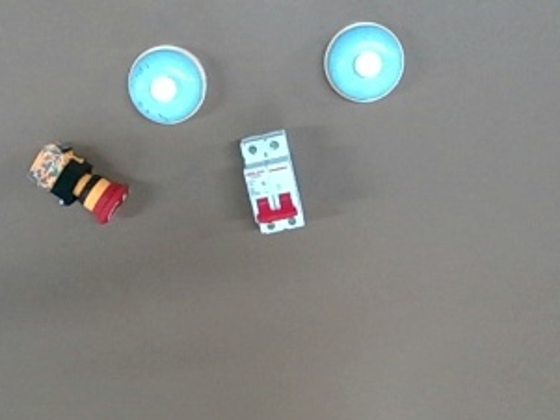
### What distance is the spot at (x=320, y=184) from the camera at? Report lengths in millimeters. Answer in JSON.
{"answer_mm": 619}

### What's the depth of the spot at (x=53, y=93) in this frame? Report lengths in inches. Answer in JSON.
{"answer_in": 23.6}

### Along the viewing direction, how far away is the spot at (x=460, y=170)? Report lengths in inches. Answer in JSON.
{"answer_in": 24.2}

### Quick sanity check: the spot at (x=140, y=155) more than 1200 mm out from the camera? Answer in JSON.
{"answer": false}

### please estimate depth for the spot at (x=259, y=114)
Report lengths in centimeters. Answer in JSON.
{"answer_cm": 60.3}

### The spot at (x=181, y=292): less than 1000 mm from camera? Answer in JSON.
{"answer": true}

